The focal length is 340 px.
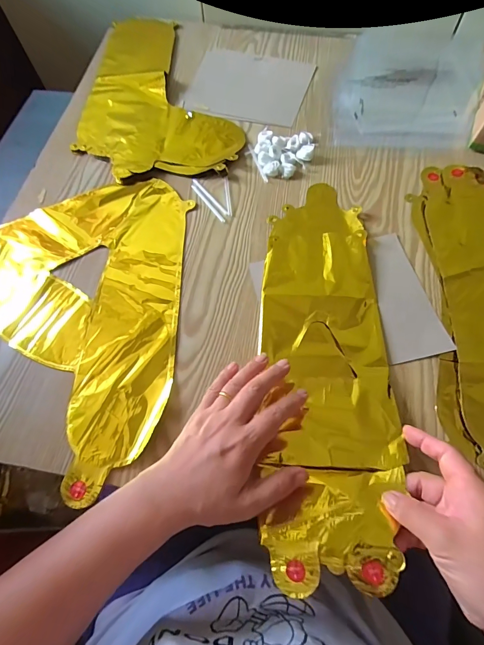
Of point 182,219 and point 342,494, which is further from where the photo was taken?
point 182,219

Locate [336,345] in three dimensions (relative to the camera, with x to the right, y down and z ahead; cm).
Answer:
(10.4, 2.5, 37.7)

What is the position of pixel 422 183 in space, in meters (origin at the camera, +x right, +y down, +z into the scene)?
(0.253, -0.195, 0.483)

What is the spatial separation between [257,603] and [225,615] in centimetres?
3.2

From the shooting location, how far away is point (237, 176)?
503 mm

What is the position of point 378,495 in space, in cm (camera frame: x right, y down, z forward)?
(11.5, 14.6, 29.1)

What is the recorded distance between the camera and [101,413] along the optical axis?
1.169 ft

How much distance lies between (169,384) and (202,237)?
0.20 m

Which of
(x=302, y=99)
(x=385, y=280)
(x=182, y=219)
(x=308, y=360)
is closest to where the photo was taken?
(x=308, y=360)

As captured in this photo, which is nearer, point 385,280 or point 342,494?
point 342,494

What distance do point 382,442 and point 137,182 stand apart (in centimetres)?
46.4

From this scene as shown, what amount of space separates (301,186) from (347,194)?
0.213 feet

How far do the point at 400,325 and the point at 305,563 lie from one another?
0.833ft

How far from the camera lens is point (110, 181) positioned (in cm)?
51.0

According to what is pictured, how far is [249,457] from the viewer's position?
0.904 feet

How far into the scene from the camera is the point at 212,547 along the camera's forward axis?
42.7 cm

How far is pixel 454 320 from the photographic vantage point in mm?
389

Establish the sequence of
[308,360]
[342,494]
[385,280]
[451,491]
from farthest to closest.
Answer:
[385,280], [308,360], [342,494], [451,491]

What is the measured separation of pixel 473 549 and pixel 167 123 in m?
0.63

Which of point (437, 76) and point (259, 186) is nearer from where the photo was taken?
point (259, 186)

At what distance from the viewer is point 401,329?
38.5cm

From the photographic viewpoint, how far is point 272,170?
1.629 ft

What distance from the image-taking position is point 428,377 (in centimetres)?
36.0
